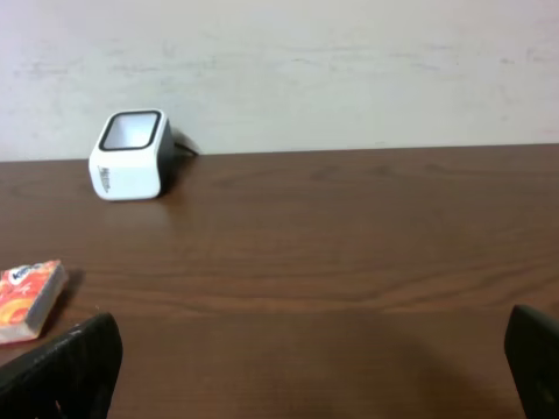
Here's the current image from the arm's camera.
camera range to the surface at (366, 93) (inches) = 22.0
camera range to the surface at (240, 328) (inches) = 12.2
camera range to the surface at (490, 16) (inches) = 19.4
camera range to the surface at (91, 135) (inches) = 25.0
